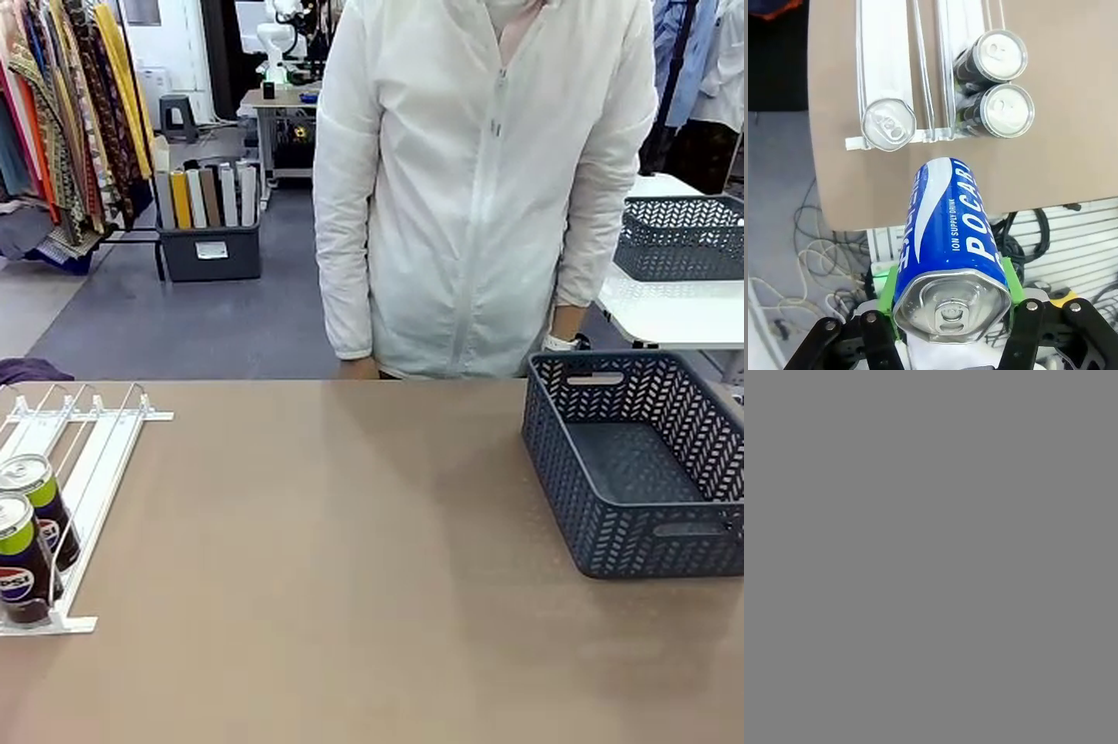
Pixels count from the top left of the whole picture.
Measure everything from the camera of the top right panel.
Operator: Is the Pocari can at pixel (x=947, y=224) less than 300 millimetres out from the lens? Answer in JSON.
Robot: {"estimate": true}
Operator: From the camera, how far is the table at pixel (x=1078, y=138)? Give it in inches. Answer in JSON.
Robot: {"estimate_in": 17.1}
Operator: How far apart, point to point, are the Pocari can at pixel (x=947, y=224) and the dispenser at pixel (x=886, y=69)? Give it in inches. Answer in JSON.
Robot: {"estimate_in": 12.2}
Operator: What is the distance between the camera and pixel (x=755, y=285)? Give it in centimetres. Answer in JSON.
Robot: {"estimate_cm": 131.6}
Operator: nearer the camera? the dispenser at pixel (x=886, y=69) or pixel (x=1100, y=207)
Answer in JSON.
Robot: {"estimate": "dispenser at pixel (x=886, y=69)"}
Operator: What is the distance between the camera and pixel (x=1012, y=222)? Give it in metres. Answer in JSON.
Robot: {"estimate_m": 0.554}
